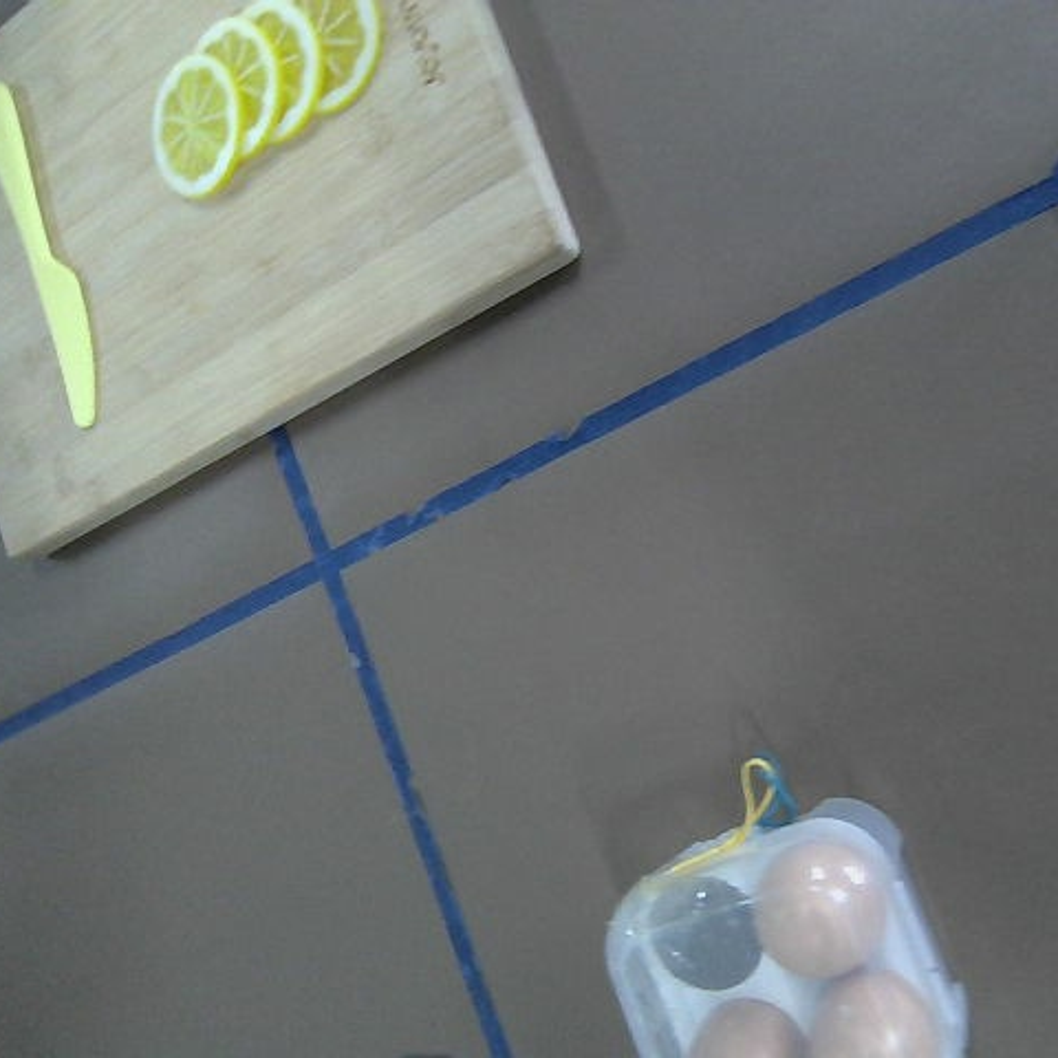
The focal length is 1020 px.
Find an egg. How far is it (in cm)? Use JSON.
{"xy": [823, 898], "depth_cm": 32.2}
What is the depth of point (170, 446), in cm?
45.4
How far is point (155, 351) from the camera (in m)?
0.455
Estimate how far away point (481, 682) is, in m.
0.426
